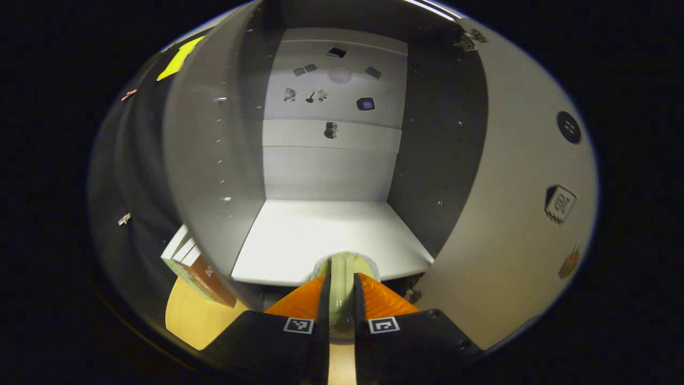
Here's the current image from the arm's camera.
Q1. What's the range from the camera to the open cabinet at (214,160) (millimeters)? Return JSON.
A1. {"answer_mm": 169}

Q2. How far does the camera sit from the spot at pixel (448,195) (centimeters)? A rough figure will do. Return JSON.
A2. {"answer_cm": 26}

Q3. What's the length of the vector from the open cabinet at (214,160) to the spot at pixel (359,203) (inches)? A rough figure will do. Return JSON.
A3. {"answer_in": 16}

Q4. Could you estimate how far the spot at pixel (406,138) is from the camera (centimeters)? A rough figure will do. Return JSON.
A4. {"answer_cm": 40}

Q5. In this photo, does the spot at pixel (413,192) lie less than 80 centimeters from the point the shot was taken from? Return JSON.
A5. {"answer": true}

